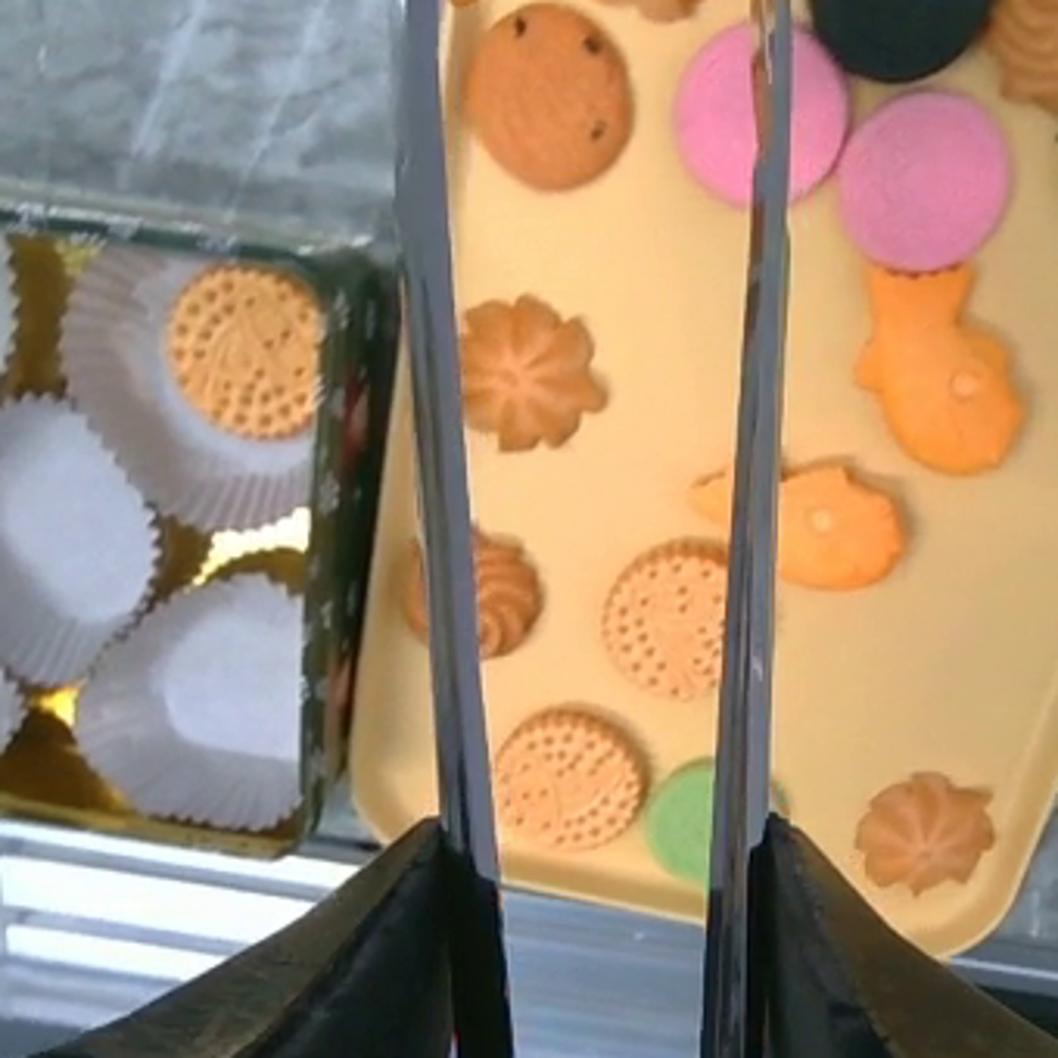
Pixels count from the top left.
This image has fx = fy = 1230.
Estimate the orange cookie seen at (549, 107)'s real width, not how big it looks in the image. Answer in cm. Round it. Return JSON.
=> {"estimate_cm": 4}
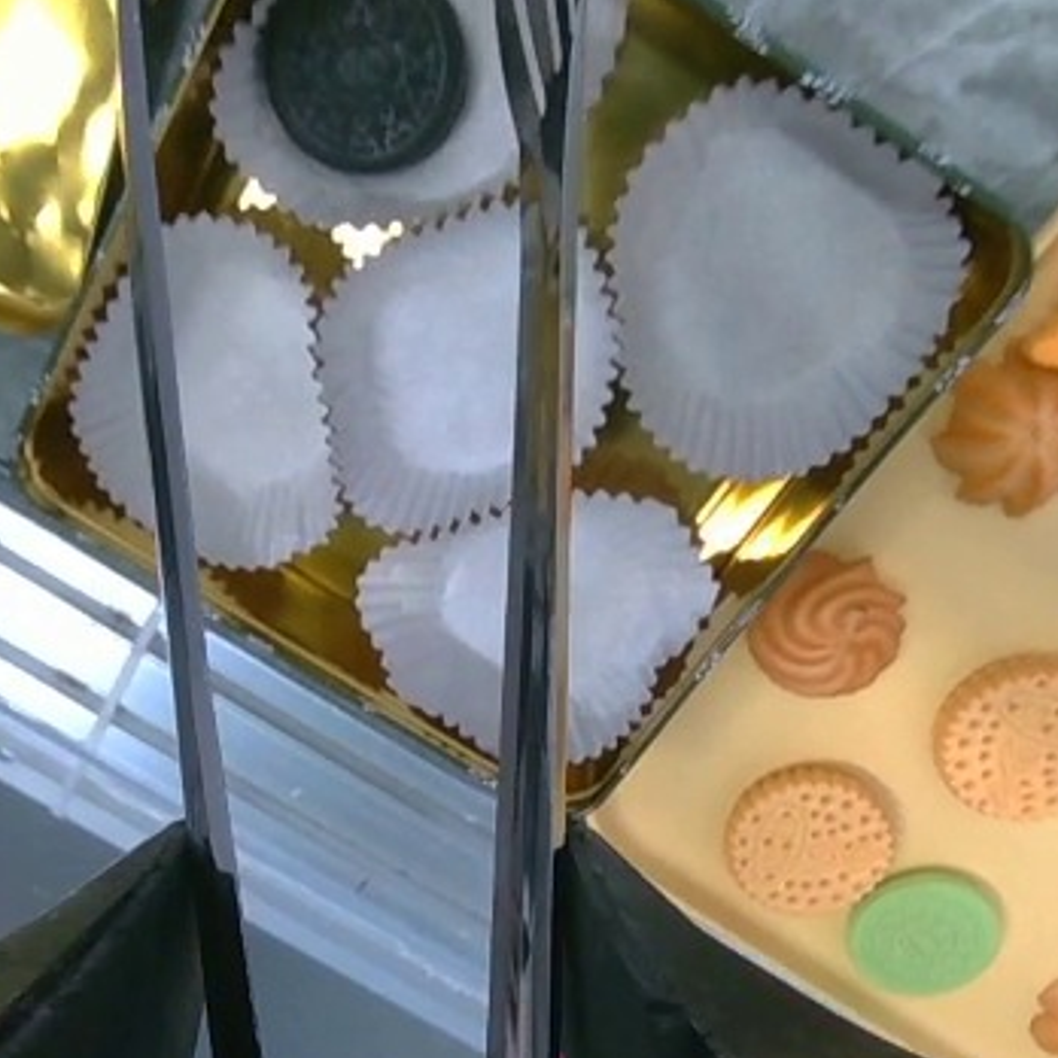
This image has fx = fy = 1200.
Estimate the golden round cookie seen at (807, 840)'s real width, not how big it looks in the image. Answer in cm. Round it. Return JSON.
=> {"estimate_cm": 5}
